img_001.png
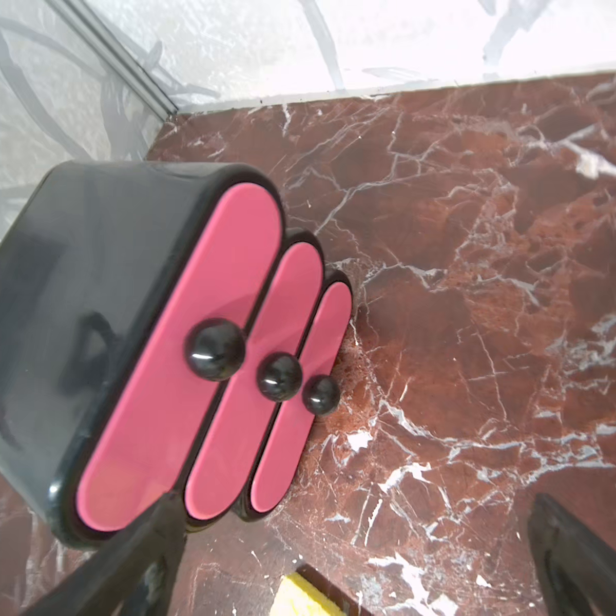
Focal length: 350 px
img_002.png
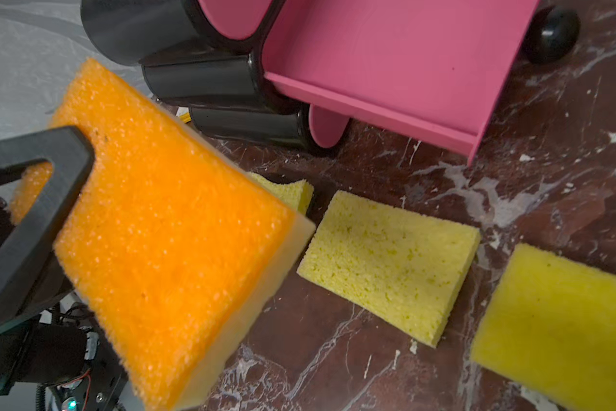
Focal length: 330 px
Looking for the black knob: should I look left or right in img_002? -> right
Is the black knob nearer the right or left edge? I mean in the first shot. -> left
